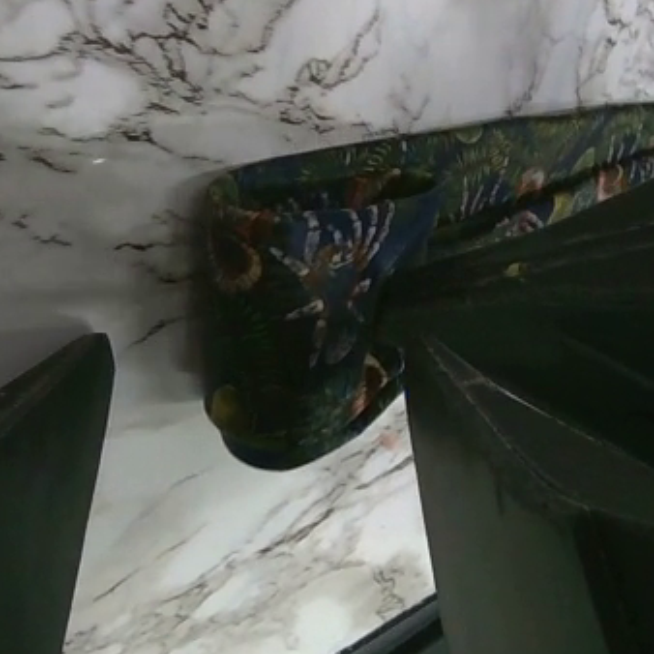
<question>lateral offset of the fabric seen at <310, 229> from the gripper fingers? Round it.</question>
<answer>Right 1cm.</answer>
